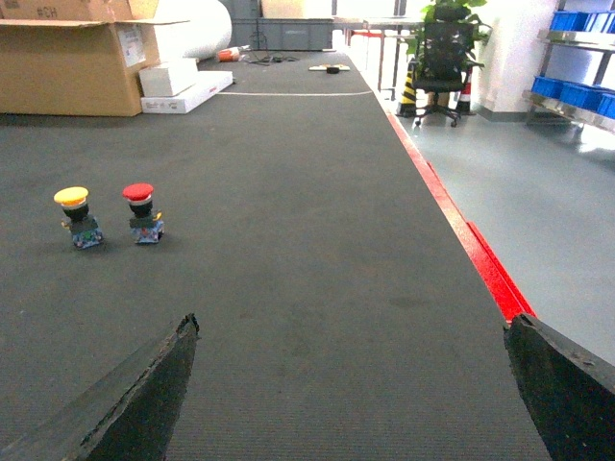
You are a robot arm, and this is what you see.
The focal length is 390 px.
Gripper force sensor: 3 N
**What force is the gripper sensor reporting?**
3 N

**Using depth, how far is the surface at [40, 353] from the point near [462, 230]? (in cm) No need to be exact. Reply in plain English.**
About 54 centimeters.

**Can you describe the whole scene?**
A wide dark grey surface fills most of the view, with dark gripper fingers at the lower left and right. Two small objects, one with a yellow top and one with a red top, stand on the left. Behind them are a cardboard box, white items, a green plant and some blue bins.

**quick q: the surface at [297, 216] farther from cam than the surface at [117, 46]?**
No.

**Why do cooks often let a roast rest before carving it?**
Resting helps the meat hold on to its juices when it is cut.

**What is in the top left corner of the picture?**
It is a brown cardboard box.

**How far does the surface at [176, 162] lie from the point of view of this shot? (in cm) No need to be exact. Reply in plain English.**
82 centimeters from the camera.

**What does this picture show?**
A dark tabletop seen from a gripper's camera, with two small round-capped objects on the left and a cluttered room behind.

